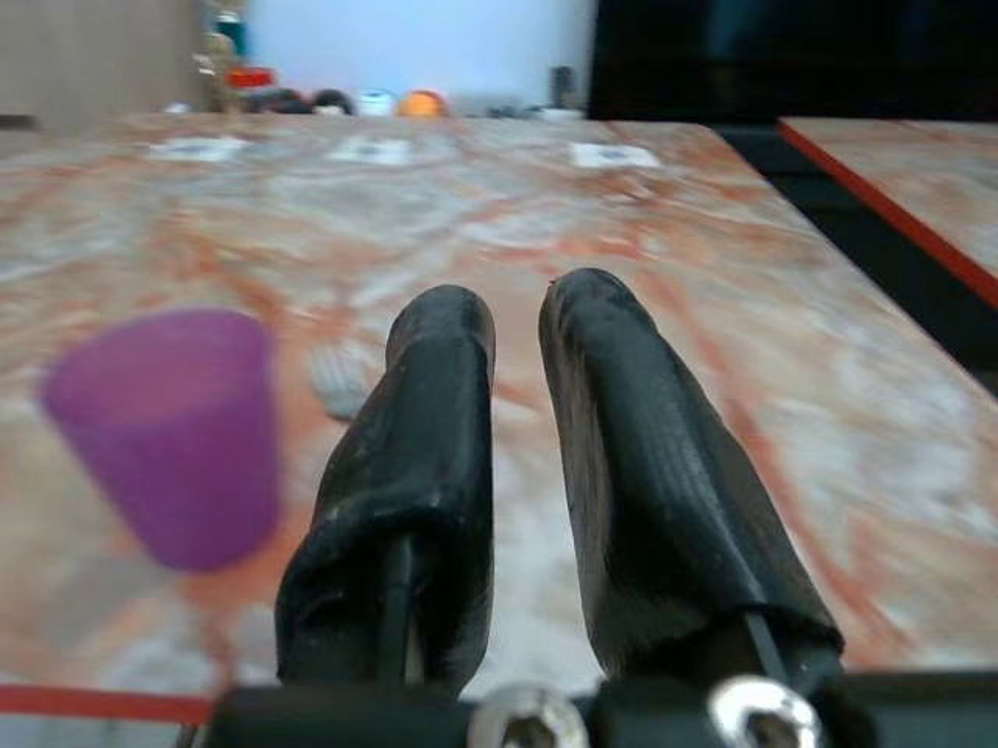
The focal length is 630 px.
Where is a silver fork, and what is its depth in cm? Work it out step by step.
Location: (337, 374)
Edges: (317, 392), (360, 370)
Size in the image = √((360 − 317)² + (392 − 370)²) = 48 px
Actual size ≈ 2.8 cm
Depth = focal length × actual size ÷ size in the image = 630 × 2.8 ÷ 48 = 36.8 cm
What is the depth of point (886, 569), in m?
0.254
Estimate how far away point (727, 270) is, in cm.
49.3
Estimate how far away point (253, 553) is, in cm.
25.4
